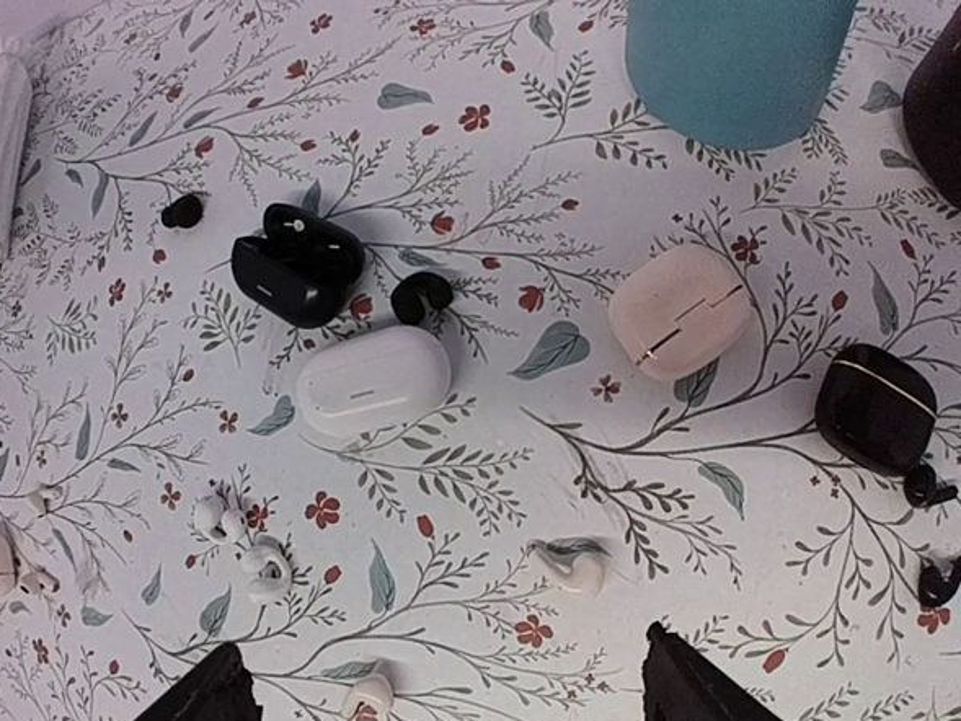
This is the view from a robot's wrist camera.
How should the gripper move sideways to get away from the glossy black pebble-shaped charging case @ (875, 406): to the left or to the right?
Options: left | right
left
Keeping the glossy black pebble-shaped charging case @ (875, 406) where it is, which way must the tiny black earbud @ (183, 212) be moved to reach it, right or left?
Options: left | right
right
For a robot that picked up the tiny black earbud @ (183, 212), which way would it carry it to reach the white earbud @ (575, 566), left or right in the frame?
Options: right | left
right
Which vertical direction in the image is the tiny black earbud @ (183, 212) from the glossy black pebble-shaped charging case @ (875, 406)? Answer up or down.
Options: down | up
up
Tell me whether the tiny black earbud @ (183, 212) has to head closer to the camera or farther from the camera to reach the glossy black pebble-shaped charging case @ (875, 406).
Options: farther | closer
closer
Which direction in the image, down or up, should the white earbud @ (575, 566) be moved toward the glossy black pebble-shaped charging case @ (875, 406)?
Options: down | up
up
